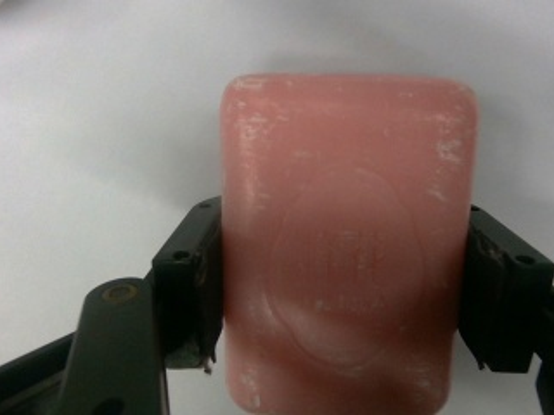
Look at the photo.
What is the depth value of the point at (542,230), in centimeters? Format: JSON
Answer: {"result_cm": 11.3}
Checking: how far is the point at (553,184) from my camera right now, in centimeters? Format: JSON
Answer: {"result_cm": 11.0}
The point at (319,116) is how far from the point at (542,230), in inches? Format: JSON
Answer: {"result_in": 3.6}
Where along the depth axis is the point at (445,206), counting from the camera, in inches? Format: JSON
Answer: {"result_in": 2.6}
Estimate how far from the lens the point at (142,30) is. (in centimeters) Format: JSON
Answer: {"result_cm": 10.8}
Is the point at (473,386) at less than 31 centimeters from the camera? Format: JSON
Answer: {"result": true}
